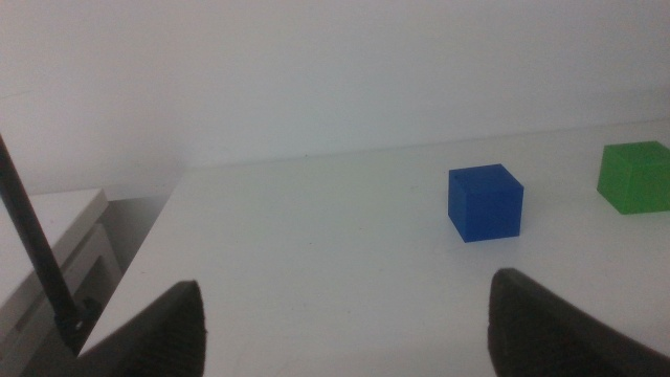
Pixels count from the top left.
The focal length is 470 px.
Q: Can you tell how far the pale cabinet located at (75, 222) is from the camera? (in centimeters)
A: That's 55.6 cm.
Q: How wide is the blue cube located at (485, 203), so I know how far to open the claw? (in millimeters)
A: It measures about 70 mm.
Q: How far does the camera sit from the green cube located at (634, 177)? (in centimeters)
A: Close to 43.8 cm.
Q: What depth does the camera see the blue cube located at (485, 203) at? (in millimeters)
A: 420 mm or so.
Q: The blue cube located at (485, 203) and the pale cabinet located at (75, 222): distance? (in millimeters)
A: About 456 mm apart.
